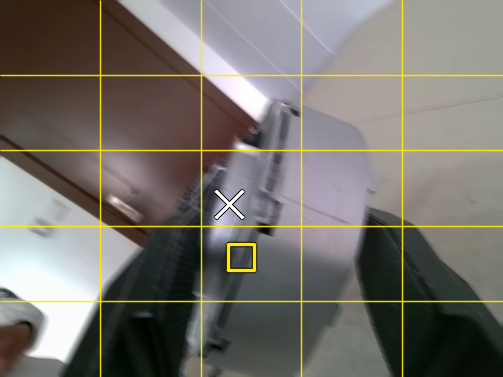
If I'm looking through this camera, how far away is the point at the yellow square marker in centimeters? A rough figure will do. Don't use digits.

eight centimetres

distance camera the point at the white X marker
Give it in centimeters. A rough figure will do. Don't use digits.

ten centimetres

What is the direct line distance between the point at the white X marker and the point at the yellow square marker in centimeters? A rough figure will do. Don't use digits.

two centimetres

